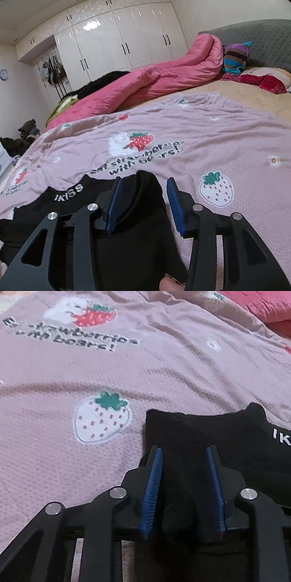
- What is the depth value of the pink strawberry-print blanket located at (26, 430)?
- Seen from the camera, the pink strawberry-print blanket located at (26, 430) lies at a depth of 195 millimetres.
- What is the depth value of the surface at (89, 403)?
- Seen from the camera, the surface at (89, 403) lies at a depth of 235 millimetres.
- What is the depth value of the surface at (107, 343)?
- Seen from the camera, the surface at (107, 343) lies at a depth of 318 millimetres.
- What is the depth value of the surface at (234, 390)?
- Seen from the camera, the surface at (234, 390) lies at a depth of 302 millimetres.
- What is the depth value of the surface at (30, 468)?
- Seen from the camera, the surface at (30, 468) lies at a depth of 176 millimetres.
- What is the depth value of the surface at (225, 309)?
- Seen from the camera, the surface at (225, 309) lies at a depth of 480 millimetres.
